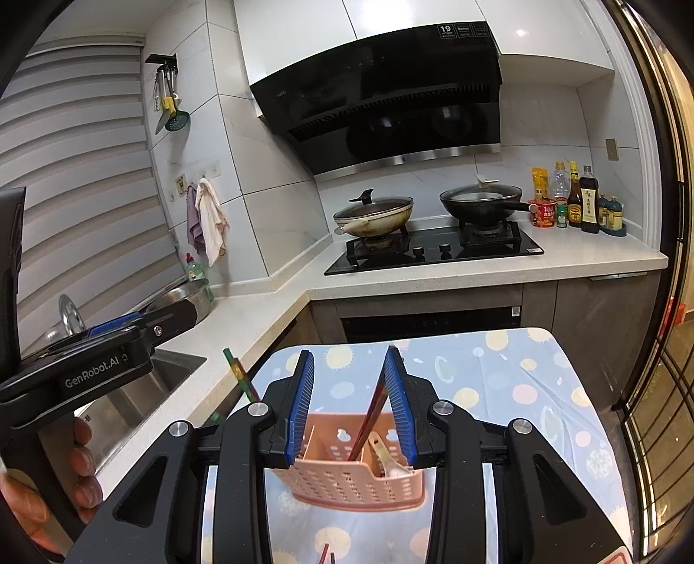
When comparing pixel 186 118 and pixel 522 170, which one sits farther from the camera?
pixel 522 170

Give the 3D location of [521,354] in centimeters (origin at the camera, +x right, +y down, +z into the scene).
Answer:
(33.9, 12.4, 44.2)

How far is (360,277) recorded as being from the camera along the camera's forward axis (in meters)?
0.86

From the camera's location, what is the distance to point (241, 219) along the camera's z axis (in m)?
0.84

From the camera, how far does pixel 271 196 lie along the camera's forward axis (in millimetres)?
951

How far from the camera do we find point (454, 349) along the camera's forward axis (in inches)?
20.07

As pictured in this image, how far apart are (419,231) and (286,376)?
2.922 ft

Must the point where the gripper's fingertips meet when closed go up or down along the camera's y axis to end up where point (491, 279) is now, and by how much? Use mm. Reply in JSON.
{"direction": "up", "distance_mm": 70}

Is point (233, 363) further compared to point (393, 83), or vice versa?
point (393, 83)

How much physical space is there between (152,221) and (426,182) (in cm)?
123.1

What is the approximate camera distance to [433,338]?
1.760 feet

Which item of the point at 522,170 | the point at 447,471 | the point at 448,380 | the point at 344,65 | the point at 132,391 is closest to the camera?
the point at 447,471

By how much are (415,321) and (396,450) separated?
561 mm

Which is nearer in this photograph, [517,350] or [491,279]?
[517,350]

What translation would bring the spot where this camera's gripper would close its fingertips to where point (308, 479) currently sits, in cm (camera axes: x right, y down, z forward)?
(-4.7, 17.3, 11.6)

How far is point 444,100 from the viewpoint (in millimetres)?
772

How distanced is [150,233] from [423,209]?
123.1 centimetres

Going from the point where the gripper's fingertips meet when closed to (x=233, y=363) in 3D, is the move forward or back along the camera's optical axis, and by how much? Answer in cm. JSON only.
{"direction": "forward", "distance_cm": 15.4}

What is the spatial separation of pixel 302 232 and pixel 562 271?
3.306 ft

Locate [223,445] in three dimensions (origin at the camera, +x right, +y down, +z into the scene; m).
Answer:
(-0.035, 0.043, 0.060)

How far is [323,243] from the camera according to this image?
4.275 feet

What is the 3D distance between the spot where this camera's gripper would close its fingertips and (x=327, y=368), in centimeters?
45.5

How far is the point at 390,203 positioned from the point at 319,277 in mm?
377

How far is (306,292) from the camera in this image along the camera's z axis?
34.03 inches

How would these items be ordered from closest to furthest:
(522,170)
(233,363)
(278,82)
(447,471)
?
(447,471) → (233,363) → (278,82) → (522,170)

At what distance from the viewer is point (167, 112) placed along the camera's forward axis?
0.62 meters

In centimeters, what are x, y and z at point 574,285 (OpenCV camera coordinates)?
(66.6, -1.9, 58.9)
